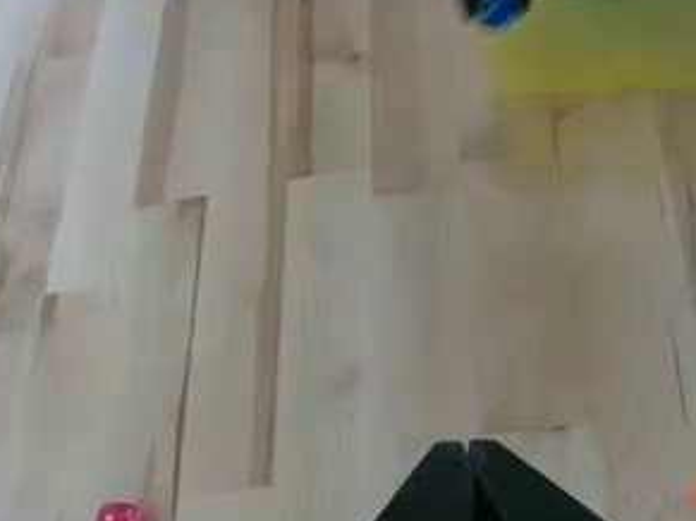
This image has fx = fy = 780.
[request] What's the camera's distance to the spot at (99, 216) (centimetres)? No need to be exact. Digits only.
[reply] 42
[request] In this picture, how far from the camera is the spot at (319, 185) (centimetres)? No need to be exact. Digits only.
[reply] 39
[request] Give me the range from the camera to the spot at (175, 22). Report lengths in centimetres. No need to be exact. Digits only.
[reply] 49
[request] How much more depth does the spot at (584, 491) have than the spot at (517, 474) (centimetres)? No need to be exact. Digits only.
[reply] 19
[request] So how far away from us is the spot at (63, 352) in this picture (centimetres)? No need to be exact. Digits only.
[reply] 39
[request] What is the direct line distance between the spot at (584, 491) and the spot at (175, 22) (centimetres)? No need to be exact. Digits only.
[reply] 36
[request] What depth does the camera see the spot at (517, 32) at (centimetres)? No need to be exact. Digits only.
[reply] 34
